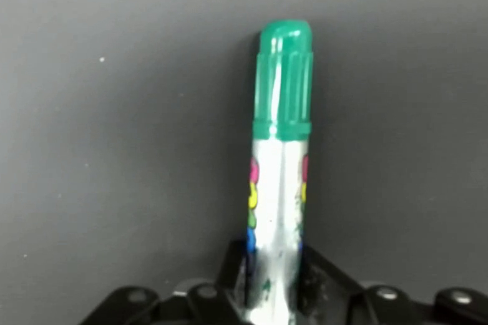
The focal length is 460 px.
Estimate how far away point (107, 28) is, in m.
0.141
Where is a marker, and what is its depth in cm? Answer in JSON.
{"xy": [277, 181], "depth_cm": 14.2}
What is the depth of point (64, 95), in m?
0.149
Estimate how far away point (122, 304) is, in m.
0.118
